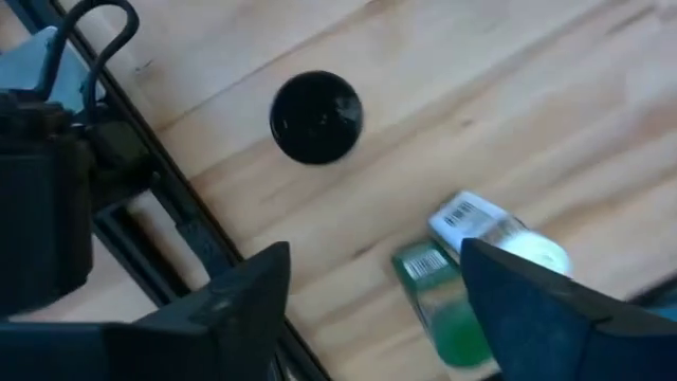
The approach depth from the fingertips to the green-lidded jar located at (x=442, y=311) is about 78mm.
The planar move that aligns the end effector with the green-lidded jar located at (x=442, y=311) is 53mm right and 86mm down.
